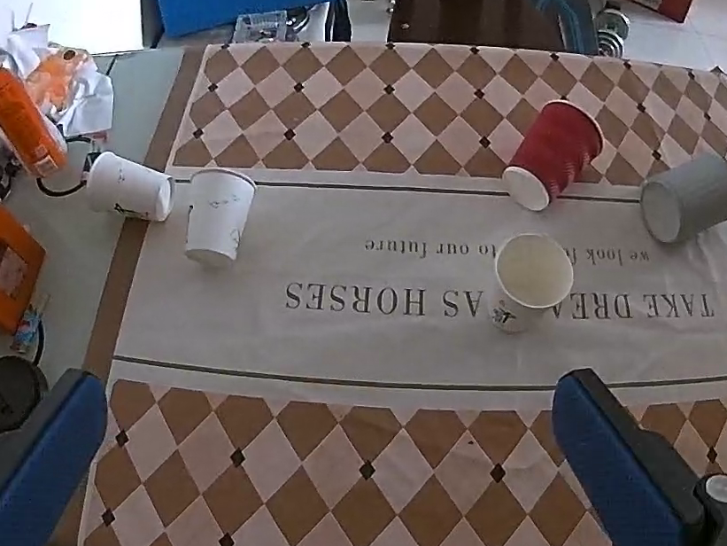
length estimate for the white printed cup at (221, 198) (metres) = 0.102
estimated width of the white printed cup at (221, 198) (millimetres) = 62
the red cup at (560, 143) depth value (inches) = 21.8
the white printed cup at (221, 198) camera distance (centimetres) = 55.7
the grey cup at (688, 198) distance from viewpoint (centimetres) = 49.8
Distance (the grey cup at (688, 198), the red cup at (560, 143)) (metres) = 0.160
